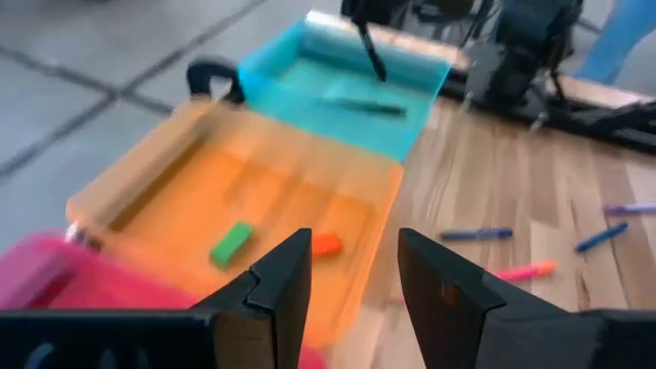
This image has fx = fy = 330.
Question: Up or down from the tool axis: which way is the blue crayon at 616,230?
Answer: down

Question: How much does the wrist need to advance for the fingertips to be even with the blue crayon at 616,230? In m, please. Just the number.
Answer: 0.245

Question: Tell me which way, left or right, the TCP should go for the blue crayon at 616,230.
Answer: right

